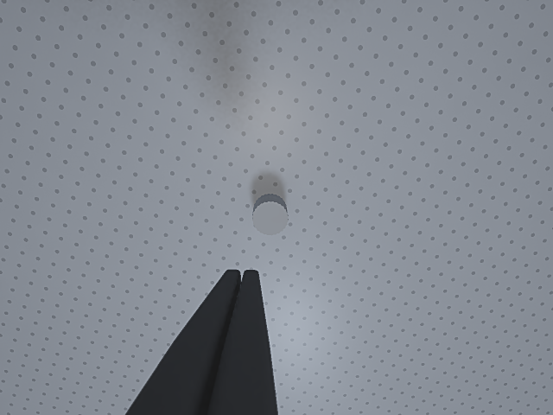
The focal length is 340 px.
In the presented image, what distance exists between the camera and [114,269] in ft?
0.622

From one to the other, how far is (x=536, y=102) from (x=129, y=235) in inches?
8.66

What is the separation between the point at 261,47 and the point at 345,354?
182mm

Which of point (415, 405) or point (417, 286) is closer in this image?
point (417, 286)

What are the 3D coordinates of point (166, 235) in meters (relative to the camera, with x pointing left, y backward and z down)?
(0.060, -0.184, 0.015)

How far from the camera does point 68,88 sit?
16.0cm

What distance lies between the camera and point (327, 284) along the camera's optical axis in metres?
0.196

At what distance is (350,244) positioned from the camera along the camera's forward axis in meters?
0.188

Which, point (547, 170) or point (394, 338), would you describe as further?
point (394, 338)

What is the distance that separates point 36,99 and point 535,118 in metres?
0.245

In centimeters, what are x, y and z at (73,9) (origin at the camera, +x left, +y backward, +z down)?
(9.1, -15.0, -8.8)

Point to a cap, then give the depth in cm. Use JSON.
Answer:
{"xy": [270, 214], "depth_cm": 16.7}

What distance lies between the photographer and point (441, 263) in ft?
0.634

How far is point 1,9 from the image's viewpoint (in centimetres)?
15.0

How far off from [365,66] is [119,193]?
139 millimetres

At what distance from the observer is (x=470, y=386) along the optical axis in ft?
0.726

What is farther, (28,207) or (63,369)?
(63,369)

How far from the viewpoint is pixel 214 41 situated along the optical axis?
15.5cm
